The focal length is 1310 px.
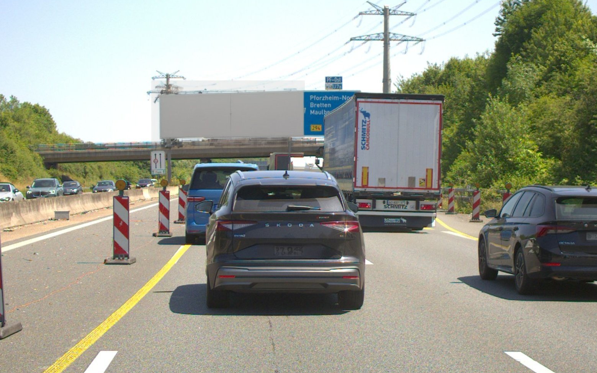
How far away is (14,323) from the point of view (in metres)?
12.5

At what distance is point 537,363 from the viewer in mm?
10977

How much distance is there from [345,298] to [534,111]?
5332 centimetres

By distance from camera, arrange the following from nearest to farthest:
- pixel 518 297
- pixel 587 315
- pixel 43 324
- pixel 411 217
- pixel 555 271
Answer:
pixel 43 324 → pixel 587 315 → pixel 555 271 → pixel 518 297 → pixel 411 217

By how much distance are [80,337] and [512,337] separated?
4.19 meters

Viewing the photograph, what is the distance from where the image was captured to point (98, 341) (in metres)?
12.1

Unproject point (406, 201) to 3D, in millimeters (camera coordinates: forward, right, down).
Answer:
(37690, 3102, 433)

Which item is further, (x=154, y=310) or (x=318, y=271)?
(x=154, y=310)

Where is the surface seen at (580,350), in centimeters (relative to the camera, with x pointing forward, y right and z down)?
(1185, 254, 147)

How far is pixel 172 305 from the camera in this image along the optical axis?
15.5 metres

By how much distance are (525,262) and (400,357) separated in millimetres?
7112

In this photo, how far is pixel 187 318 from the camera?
14.3 meters

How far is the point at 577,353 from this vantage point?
1172 centimetres

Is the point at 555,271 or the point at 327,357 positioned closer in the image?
the point at 327,357

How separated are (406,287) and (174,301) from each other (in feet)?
13.0

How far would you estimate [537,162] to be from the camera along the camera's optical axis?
61080mm

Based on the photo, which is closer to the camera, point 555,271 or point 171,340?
point 171,340

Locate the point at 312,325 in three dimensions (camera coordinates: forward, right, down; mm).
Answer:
(13607, 148, 1433)

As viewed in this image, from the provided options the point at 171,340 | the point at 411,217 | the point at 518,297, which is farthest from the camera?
the point at 411,217

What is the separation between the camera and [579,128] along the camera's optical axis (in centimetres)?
5867

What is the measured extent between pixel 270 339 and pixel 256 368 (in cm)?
183

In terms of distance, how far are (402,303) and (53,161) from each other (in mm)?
5301

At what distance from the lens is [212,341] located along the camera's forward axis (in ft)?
40.0
